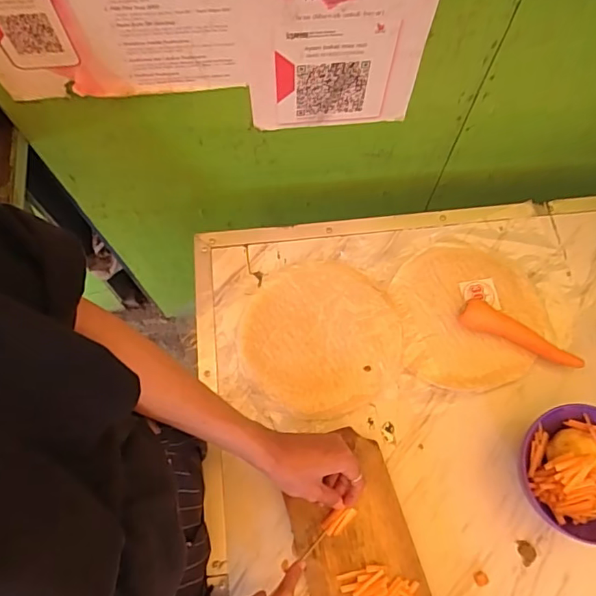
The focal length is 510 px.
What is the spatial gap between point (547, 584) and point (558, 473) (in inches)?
5.25

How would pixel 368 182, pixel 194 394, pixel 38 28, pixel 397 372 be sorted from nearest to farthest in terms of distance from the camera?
pixel 194 394 → pixel 38 28 → pixel 397 372 → pixel 368 182

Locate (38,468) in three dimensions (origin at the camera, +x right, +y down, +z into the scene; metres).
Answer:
(-0.145, 0.095, 0.284)

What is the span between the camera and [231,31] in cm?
55.5

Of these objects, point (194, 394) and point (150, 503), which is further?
point (194, 394)

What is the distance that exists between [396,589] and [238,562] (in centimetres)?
18.7

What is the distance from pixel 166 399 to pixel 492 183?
0.702 metres

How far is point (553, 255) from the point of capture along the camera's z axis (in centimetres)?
76.2

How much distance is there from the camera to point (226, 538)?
2.022ft

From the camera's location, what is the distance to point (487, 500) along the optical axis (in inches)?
25.24

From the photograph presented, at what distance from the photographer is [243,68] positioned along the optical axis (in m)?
0.604

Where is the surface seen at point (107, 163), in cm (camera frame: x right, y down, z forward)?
(-28.0, -19.8, 74.6)

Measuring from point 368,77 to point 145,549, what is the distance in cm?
57.5

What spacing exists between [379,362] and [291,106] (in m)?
0.363

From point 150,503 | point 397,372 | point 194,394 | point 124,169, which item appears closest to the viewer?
point 150,503

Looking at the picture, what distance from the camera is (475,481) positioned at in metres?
0.649

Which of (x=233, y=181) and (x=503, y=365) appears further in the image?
(x=233, y=181)

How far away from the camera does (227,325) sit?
71.7 cm

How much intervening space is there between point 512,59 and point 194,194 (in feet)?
1.645

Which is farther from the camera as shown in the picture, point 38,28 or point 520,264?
point 520,264

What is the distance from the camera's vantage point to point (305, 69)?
24.39 inches

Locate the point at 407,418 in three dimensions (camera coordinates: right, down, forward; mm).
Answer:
(145, 160, 671)

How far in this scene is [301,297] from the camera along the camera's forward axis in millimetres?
730
